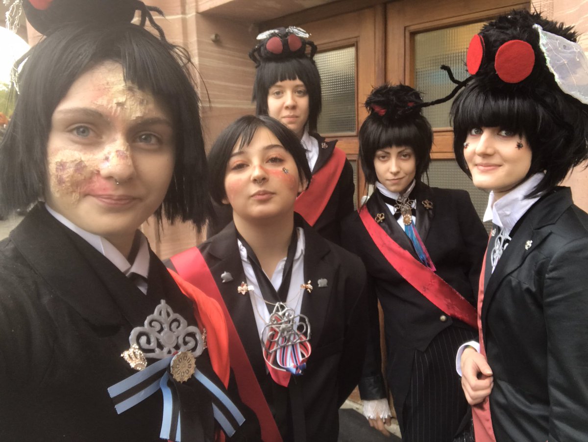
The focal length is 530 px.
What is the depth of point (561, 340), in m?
0.91
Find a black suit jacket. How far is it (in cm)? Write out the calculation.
Location: (399, 296)
Edge pixels: (376, 398), (445, 190)
Apparent size = √((445 − 376)² + (398 − 190)²) = 219 px
Real size ≈ 58.9 cm
Depth = focal length × real size ÷ apparent size = 530 × 58.9 ÷ 219 = 142.5 cm
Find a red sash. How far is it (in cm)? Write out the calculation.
Location: (419, 274)
Edge pixels: (359, 217), (476, 326)
Apparent size = √((476 − 359)² + (326 − 217)²) = 160 px
Real size ≈ 41.4 cm
Depth = focal length × real size ÷ apparent size = 530 × 41.4 ÷ 160 = 137.1 cm
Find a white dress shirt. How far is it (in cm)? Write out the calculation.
Location: (506, 223)
Edge pixels: (455, 368), (536, 173)
Apparent size = √((536 − 455)² + (368 − 173)²) = 211 px
Real size ≈ 41.7 cm
Depth = focal length × real size ÷ apparent size = 530 × 41.7 ÷ 211 = 104.7 cm
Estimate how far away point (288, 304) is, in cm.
116.6
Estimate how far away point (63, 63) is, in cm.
76.4
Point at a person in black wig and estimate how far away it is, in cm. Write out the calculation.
Location: (300, 115)
Edge pixels: (276, 30), (330, 240)
Apparent size = √((330 − 276)² + (240 − 30)²) = 217 px
Real size ≈ 65.9 cm
Depth = focal length × real size ÷ apparent size = 530 × 65.9 ÷ 217 = 161.0 cm
